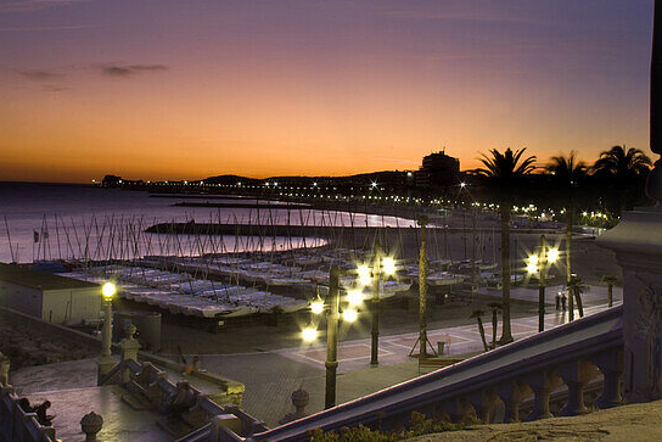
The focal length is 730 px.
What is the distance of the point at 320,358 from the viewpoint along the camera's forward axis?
103 feet

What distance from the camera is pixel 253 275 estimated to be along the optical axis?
6345 centimetres

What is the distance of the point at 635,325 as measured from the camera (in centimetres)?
521

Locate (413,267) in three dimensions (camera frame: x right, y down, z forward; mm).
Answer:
(7799, 4209, 68969)

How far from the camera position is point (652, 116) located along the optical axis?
5.11 metres

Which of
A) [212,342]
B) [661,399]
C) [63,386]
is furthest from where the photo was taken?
[212,342]

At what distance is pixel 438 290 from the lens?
176 feet

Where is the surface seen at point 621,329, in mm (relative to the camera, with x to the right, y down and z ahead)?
(2174, 801, 5455)

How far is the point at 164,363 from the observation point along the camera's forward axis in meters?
26.0

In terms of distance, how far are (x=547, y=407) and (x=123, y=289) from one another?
52.1 meters

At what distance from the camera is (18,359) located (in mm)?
33094

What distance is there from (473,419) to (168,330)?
39.2 m

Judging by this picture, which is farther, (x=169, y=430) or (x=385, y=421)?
(x=169, y=430)

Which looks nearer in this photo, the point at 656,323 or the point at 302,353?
the point at 656,323

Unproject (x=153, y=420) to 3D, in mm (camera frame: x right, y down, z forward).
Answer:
(-4806, 5396, 21015)

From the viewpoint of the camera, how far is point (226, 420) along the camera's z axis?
1163cm

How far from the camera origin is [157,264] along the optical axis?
7439 centimetres

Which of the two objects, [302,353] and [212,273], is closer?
[302,353]

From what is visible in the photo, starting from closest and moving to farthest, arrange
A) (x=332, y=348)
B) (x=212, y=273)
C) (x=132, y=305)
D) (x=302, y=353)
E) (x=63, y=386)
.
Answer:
(x=332, y=348), (x=63, y=386), (x=302, y=353), (x=132, y=305), (x=212, y=273)

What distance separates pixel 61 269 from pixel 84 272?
29.9ft

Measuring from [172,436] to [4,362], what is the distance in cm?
1055

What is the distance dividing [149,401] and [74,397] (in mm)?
3766

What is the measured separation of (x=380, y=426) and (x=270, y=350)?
28.0 m
